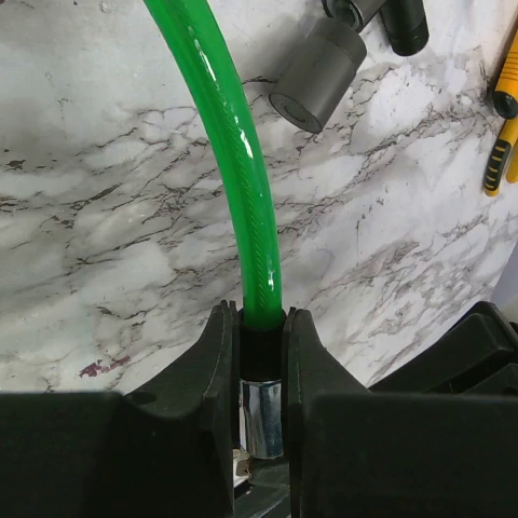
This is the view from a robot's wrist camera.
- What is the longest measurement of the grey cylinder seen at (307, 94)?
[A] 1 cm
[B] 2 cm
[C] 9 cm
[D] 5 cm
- D
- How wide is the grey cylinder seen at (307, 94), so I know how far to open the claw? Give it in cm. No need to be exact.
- 3 cm
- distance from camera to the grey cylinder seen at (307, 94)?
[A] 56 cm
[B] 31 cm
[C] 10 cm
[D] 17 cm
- D
